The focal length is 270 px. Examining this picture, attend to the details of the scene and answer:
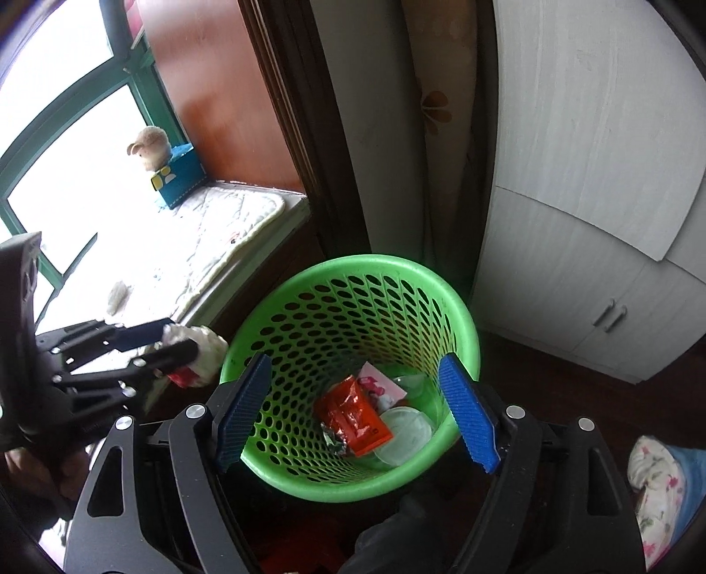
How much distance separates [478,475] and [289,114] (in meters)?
0.812

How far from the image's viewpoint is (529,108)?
264 mm

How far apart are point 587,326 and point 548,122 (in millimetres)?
491

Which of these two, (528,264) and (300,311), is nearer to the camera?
(300,311)

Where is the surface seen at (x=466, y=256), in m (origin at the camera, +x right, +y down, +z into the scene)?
(0.327, -0.084, 0.752)

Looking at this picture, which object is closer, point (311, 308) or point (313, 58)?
point (313, 58)

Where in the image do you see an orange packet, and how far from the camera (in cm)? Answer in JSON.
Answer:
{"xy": [353, 415], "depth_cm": 36.3}

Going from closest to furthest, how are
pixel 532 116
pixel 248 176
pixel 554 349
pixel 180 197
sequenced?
pixel 532 116, pixel 248 176, pixel 180 197, pixel 554 349

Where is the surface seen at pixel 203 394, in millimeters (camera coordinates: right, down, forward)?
(-203, 146, 300)

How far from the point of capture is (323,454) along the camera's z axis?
1.095ft

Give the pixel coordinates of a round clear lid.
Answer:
[404, 428]

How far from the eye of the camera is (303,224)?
1.226 ft

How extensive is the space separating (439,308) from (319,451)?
25.5 centimetres

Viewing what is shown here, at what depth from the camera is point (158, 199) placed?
0.448 m

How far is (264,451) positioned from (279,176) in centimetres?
34.5

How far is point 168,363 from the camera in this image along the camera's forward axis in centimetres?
13.5

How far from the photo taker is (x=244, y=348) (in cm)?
30.6

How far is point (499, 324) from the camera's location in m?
0.691

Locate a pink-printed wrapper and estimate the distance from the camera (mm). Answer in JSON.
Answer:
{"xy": [380, 387], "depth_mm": 382}

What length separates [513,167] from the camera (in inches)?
14.03
